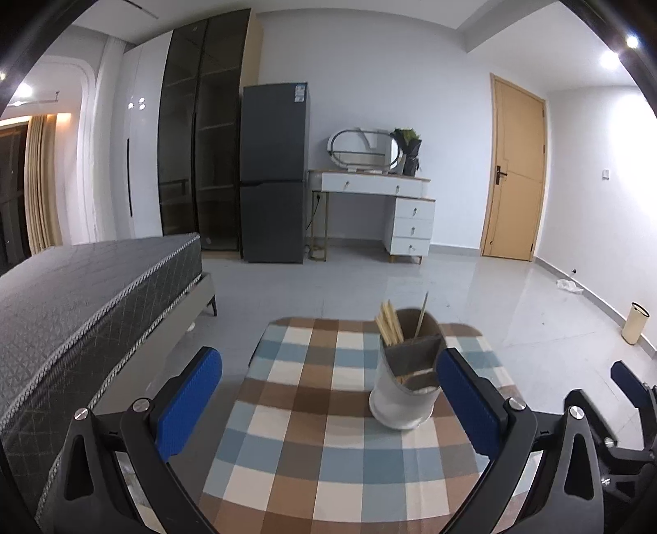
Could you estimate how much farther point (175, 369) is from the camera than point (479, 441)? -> Approx. 80.9 cm
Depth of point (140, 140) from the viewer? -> Approx. 157.5 cm
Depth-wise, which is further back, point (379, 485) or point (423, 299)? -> Point (423, 299)
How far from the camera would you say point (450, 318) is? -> Approx. 133.5 cm
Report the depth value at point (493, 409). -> Approx. 6.1 cm
